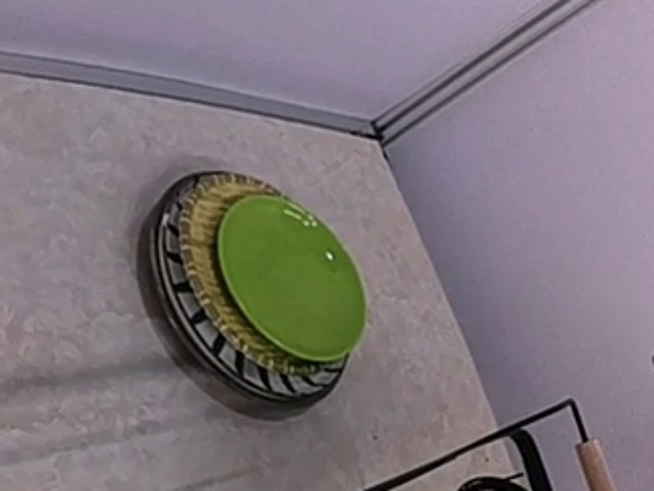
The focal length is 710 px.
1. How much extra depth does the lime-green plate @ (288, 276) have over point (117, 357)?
Approximately 10.2 cm
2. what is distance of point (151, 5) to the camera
Approximately 58.0 cm
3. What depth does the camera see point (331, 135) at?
Approximately 84.2 cm
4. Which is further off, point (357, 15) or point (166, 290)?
Point (357, 15)
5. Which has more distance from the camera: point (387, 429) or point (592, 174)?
Point (592, 174)
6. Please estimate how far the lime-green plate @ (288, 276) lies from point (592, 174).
Approximately 45.7 cm
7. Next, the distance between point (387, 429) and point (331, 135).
Approximately 36.1 cm
